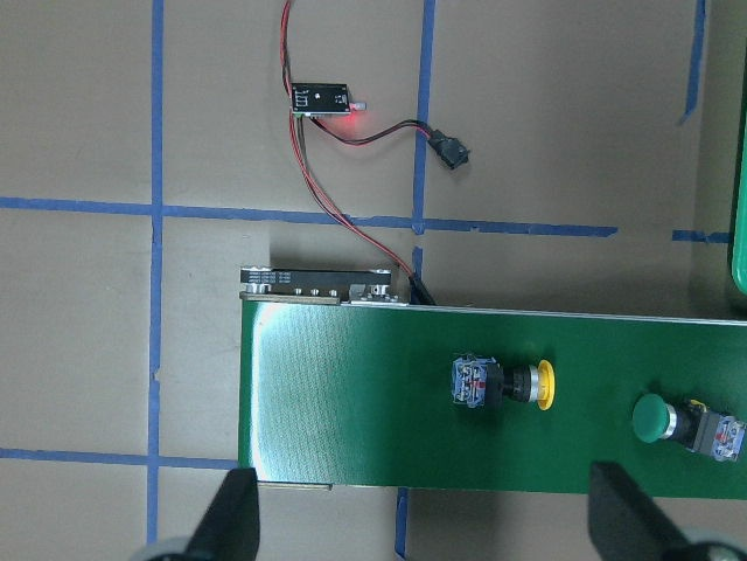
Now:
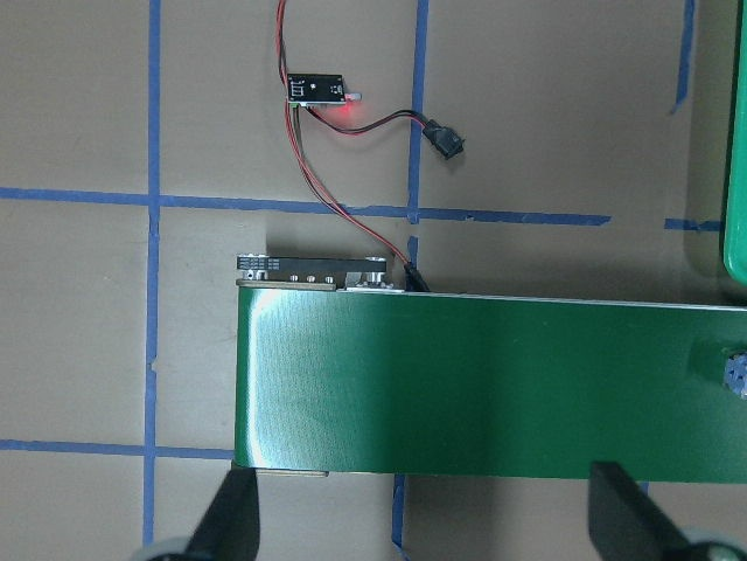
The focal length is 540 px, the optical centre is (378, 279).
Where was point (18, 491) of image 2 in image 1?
[21, 500]
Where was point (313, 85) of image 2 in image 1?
[317, 95]
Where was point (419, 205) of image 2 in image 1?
[424, 215]
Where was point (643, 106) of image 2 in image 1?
[652, 117]
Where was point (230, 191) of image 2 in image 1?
[233, 201]
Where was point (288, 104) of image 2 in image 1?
[293, 114]
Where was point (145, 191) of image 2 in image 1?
[148, 201]
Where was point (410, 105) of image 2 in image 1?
[415, 115]
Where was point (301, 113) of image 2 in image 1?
[305, 123]
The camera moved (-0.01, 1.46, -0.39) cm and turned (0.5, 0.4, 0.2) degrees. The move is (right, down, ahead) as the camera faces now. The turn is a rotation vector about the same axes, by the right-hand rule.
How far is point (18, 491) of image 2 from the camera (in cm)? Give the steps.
In image 1: (21, 500)
Lens distortion: small
Corrected for the turn = (21, 500) rotated by (-0.5, -0.4, -0.2) degrees = (15, 508)
Parallax in y = 508 - 491 = 17 px
Pixels from centre = 508 - 279 = 229 px
Depth = (focal length · move down - pixels from centre · move ahead) / parallax = (540 · 1.46 - 229 · (-0.39)) / 17 = (788.4 - (-89.31)) / 17 = 877.71 / 17 = 51.6 cm
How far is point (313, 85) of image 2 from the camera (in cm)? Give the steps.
In image 1: (317, 95)
Lens distortion: small
Corrected for the turn = (317, 95) rotated by (-0.5, -0.4, -0.2) degrees = (313, 100)
Parallax in y = 100 - 85 = 15 px
Pixels from centre = 100 - 279 = -179 px
Depth = (focal length · move down - pixels from centre · move ahead) / parallax = (540 · 1.46 - (-179) · (-0.39)) / 15 = (788.4 - 69.81) / 15 = 718.59 / 15 = 47.9 cm
